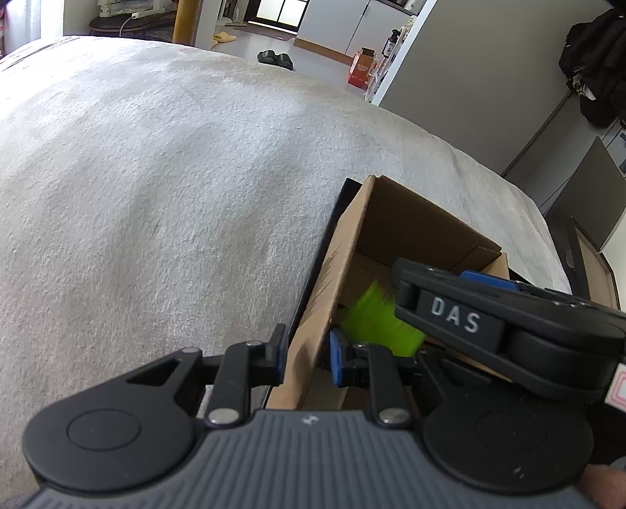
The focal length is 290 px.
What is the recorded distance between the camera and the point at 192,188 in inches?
11.44

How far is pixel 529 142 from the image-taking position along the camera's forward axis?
49.98 inches

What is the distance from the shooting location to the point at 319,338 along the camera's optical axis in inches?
5.66

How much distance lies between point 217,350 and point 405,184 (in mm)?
379

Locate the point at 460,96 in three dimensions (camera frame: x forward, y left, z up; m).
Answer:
(1.233, -0.820, 0.885)

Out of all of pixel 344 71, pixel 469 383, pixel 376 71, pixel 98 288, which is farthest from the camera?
pixel 344 71

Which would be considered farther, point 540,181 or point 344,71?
point 344,71

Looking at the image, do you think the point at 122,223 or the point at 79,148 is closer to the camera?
the point at 122,223

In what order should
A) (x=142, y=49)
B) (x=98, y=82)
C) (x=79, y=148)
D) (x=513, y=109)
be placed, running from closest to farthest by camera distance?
(x=79, y=148), (x=98, y=82), (x=142, y=49), (x=513, y=109)

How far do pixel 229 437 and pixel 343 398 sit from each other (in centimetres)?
16.6

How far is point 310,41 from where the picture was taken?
2099mm

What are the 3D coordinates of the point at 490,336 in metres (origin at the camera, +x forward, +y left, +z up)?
(0.070, -0.052, -0.022)

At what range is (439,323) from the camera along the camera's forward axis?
90 millimetres

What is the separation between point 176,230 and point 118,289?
8.0 cm

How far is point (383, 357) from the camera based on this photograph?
91 mm

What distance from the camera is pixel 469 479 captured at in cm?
3.7

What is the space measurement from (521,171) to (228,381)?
1.920 m

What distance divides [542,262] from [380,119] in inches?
18.98

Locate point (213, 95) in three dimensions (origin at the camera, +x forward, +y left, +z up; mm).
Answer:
(427, 165, 285)

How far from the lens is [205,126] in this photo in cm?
36.6

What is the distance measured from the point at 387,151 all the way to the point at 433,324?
470 millimetres

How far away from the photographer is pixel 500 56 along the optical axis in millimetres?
967

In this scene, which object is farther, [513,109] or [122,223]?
[513,109]
